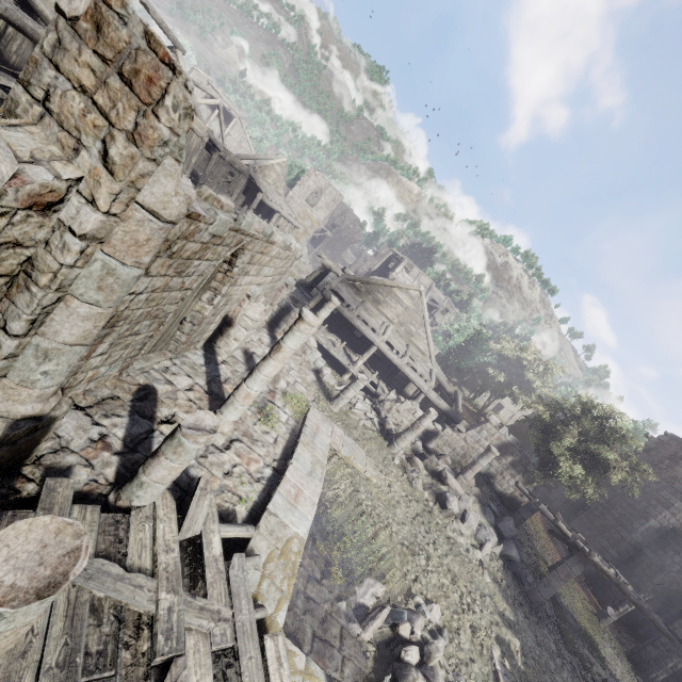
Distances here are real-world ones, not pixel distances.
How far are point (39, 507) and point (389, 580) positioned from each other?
8.96 m

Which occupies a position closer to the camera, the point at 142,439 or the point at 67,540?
the point at 67,540

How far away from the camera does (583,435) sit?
60.5 feet

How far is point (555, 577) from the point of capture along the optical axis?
43.5ft

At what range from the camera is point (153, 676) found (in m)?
4.21

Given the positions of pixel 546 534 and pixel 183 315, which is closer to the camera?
pixel 183 315

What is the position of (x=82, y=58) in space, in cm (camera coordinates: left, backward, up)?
(232, -306, 254)

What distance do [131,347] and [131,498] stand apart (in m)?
3.23

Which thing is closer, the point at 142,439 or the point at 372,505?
the point at 142,439

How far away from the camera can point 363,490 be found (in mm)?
12477

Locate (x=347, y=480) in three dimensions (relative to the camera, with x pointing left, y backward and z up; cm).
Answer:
(-25, -1230, -502)

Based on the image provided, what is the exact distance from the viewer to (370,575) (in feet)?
30.7

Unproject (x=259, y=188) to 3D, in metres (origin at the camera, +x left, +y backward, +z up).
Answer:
(7.07, -29.58, 13.26)

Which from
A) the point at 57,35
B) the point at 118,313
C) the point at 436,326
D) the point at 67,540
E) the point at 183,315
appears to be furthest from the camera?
the point at 436,326

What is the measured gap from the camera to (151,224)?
375cm

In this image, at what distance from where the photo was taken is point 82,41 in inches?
119

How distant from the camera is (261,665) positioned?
16.6 feet

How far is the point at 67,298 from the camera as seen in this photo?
154 inches

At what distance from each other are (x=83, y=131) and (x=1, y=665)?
5409 mm

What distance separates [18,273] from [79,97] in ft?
6.06

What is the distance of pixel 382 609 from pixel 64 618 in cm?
695

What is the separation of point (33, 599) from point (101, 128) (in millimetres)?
3666

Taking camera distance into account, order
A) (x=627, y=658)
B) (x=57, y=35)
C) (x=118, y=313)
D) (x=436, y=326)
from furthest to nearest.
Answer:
(x=436, y=326), (x=627, y=658), (x=118, y=313), (x=57, y=35)
